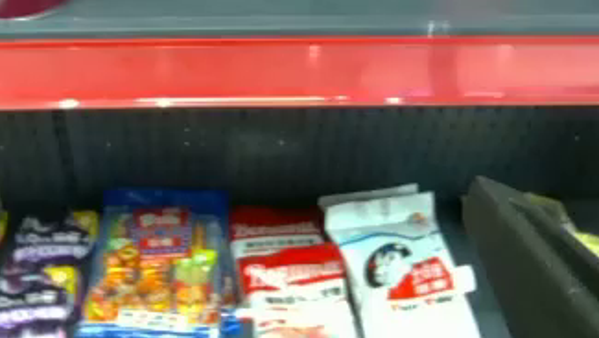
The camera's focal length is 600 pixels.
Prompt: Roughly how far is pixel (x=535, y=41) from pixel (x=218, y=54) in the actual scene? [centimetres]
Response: The distance is about 18.4 centimetres.

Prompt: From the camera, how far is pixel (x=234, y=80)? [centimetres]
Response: About 35.9 centimetres.

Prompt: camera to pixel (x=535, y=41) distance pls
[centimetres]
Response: Depth: 38.7 centimetres.

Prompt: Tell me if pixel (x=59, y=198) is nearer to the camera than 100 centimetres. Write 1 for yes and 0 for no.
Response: 1

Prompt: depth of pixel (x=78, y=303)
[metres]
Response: I'd estimate 0.658 metres.

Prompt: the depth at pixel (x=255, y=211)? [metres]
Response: Looks like 0.809 metres.

